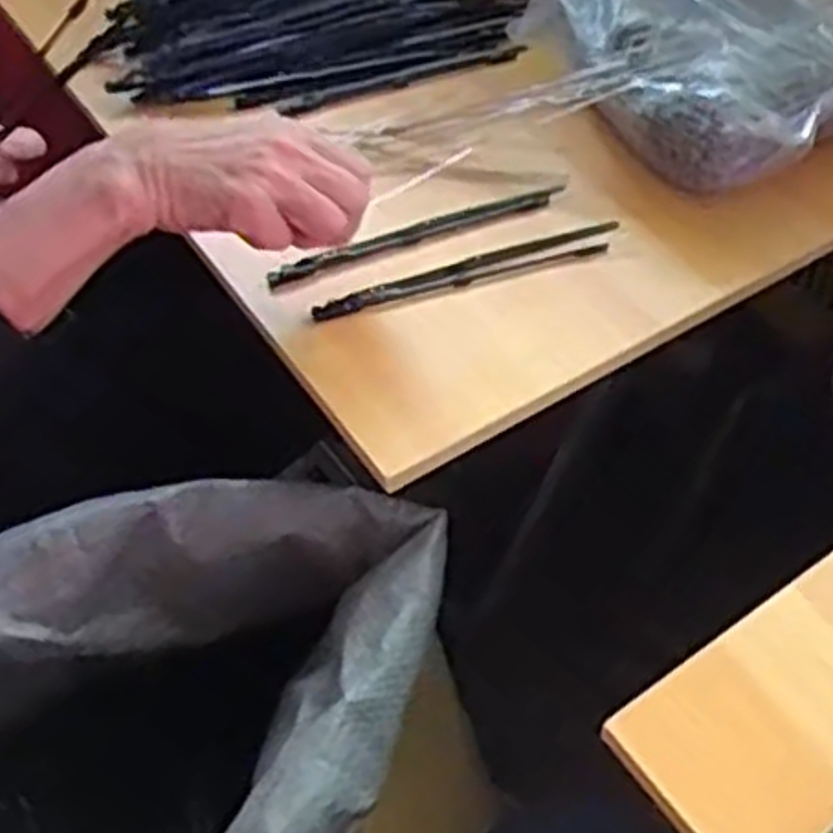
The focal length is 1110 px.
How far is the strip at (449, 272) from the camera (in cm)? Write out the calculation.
Edges: (310, 310), (610, 232)
Physical span ≈ 18.0 cm
Span in pixels = √((610 - 310)² + (310 - 232)²) = 310 px
Depth = focal length · physical span / span in pixels = 1110 · 18.0 / 310 = 64.5 cm
